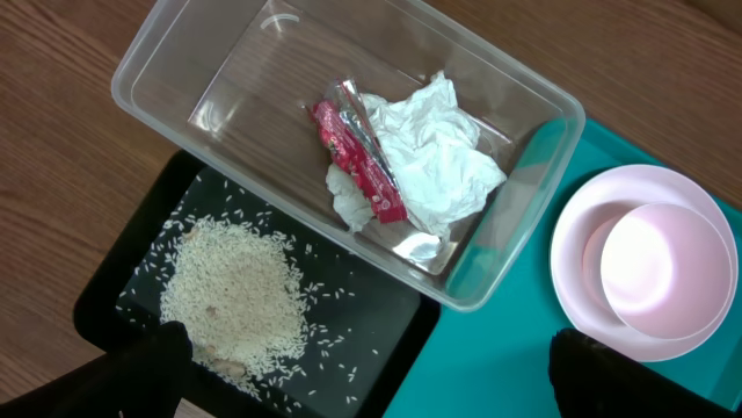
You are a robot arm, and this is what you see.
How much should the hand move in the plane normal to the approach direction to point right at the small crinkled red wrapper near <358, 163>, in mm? 12 to the left, 34 down
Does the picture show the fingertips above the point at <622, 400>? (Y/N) Y.
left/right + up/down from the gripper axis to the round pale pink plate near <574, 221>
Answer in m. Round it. 0.20 to the right, 0.10 down
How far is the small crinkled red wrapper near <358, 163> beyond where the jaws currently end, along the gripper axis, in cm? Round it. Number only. 24
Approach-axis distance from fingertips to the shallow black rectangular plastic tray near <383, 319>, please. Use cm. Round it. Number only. 21
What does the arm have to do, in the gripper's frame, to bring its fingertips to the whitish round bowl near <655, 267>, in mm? 282 to the right, 143 down, 239 forward
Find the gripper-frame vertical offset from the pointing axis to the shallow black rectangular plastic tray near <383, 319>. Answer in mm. 181 down
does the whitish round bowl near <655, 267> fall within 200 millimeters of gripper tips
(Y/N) N.
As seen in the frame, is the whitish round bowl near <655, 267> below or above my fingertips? Above.
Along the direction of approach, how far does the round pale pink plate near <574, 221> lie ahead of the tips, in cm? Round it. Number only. 26
